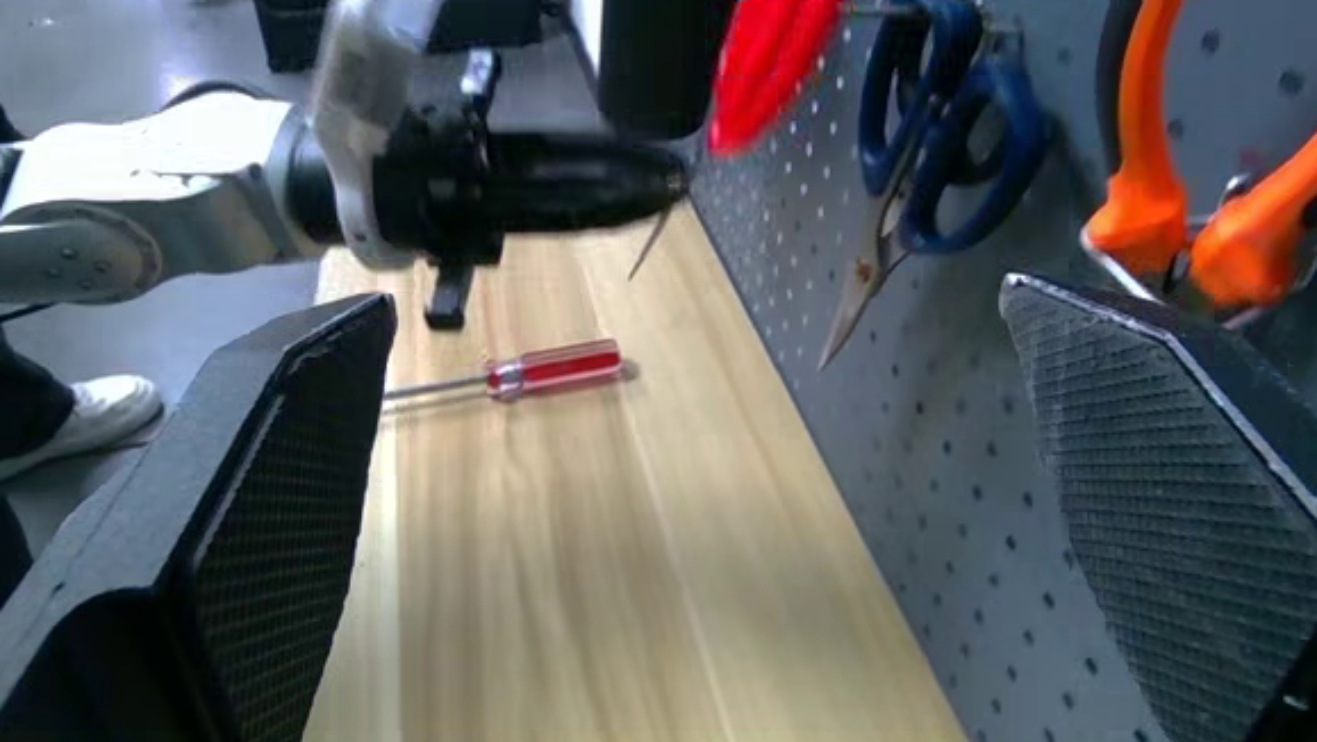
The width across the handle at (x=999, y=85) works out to 1.4 inches.
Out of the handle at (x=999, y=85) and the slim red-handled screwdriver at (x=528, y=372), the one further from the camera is the slim red-handled screwdriver.
